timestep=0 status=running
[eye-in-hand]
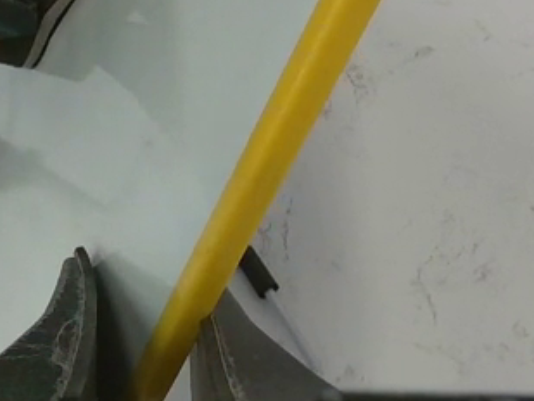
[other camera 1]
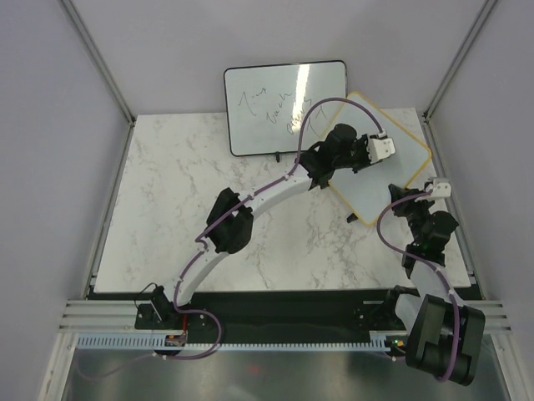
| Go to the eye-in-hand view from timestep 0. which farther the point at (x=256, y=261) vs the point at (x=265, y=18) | The point at (x=256, y=261). |
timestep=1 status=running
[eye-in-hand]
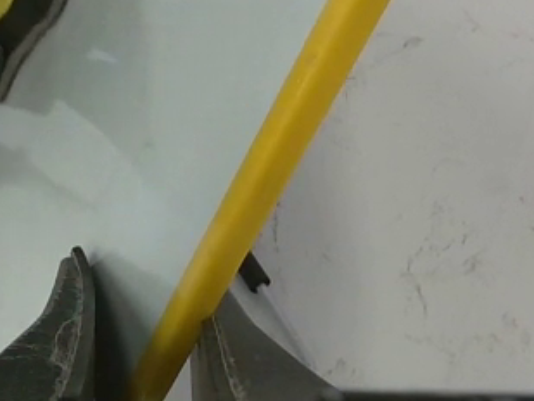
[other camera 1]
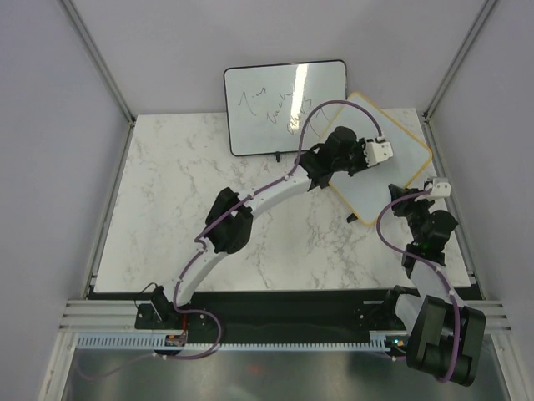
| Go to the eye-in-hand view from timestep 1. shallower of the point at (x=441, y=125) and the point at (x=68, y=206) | The point at (x=68, y=206). |
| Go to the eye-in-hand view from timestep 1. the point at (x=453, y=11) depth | 43.3 cm. |
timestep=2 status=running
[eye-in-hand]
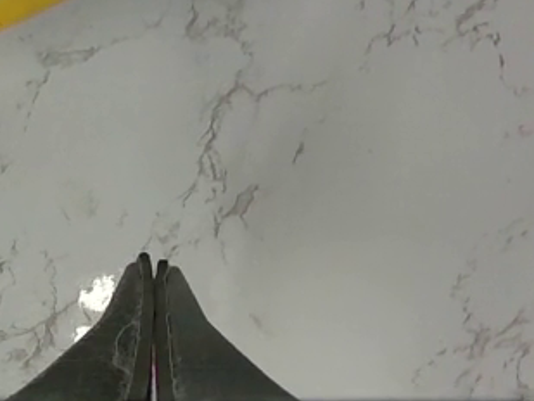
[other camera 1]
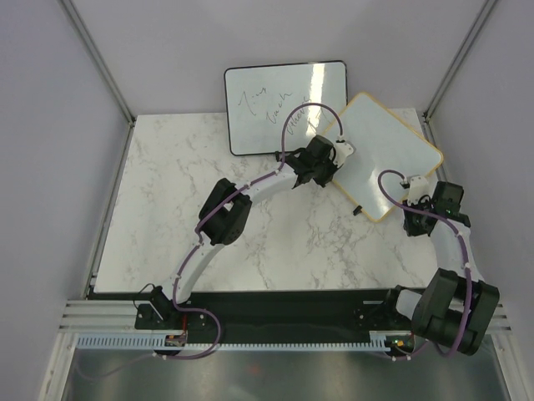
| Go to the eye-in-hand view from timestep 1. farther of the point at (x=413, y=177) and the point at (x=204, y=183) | The point at (x=413, y=177). |
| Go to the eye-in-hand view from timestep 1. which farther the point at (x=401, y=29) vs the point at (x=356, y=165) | The point at (x=401, y=29). |
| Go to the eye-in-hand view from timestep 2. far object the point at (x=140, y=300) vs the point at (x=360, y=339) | The point at (x=360, y=339). |
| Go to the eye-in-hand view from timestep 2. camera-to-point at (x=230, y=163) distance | 19.8 cm. |
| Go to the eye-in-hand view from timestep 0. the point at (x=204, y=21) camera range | 12.3 cm. |
